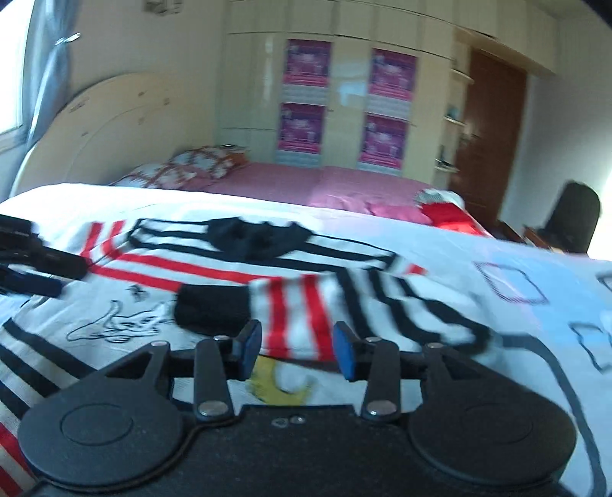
distance camera to the spot at column 221, row 151 = 183.3 cm
more distant of the spot at column 355, row 257 / the spot at column 373, row 190 = the spot at column 373, row 190
distance camera to the spot at column 336, row 315 = 27.6 cm
the spot at column 110, row 194 depth value = 53.9 cm
the spot at column 187, row 272 observed depth = 32.7 cm
depth at the spot at column 427, row 39 = 184.0 cm
